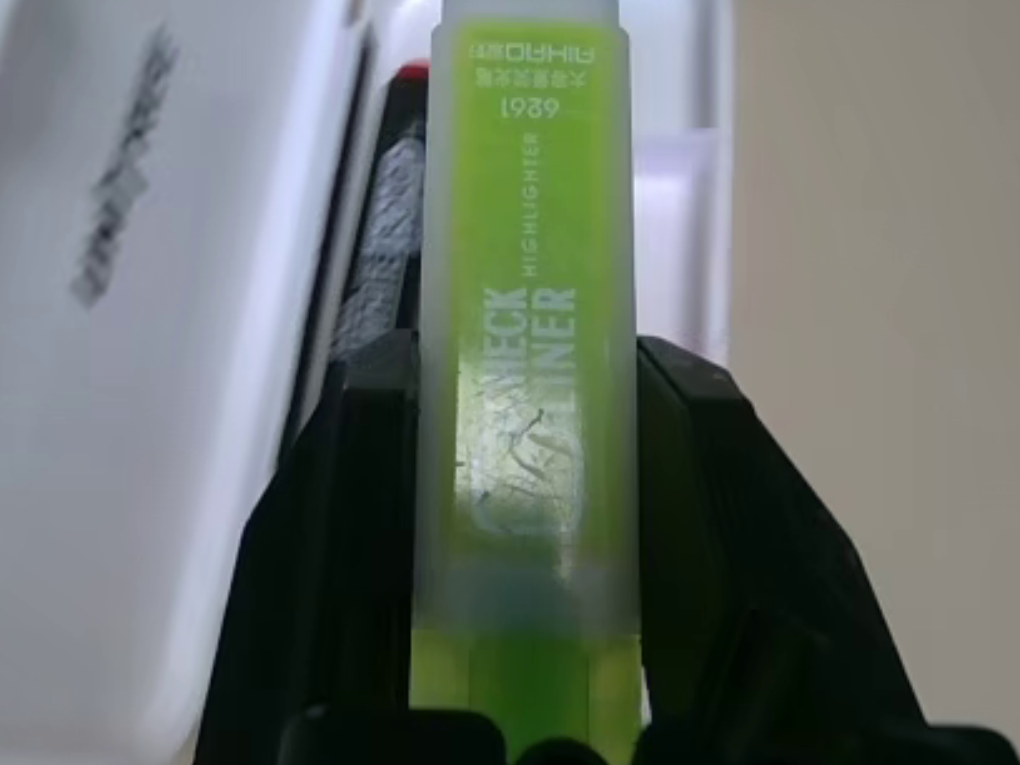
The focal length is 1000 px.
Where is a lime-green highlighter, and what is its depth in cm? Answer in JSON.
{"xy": [527, 618], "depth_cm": 9.7}
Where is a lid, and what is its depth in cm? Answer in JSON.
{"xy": [18, 467], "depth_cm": 15.0}
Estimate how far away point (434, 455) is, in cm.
10.2
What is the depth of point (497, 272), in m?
0.106
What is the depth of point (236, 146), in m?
0.205
